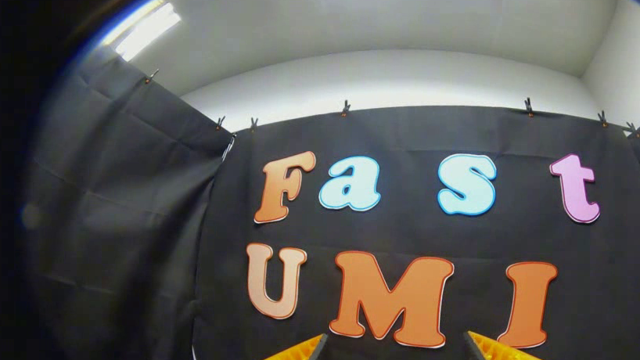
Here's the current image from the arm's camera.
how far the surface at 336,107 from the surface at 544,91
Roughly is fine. 174 centimeters
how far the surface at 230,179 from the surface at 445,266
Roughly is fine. 107 centimeters
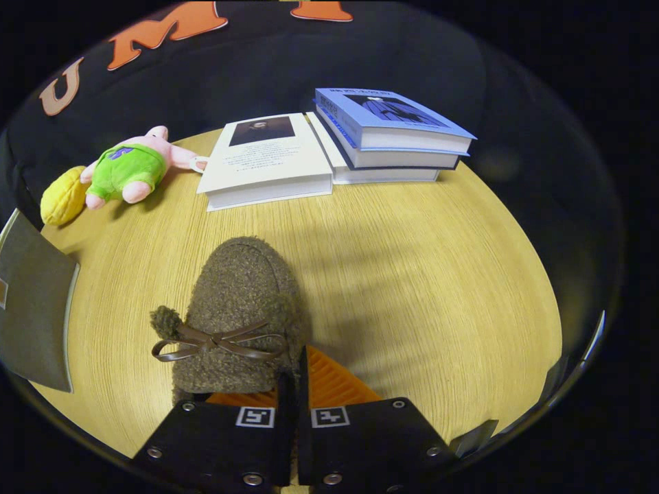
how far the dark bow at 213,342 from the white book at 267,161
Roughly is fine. 25 centimeters
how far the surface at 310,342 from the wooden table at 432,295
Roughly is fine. 13 centimeters
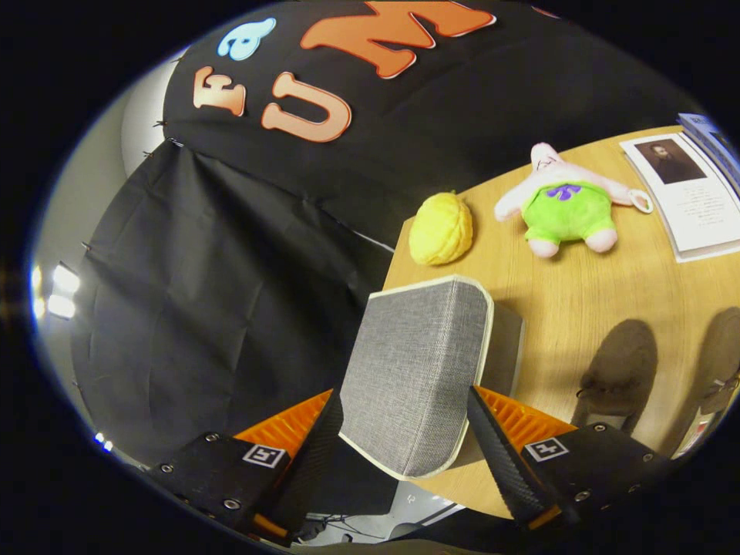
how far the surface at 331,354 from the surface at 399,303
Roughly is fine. 71 centimeters
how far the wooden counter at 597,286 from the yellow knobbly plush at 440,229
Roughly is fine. 32 centimeters
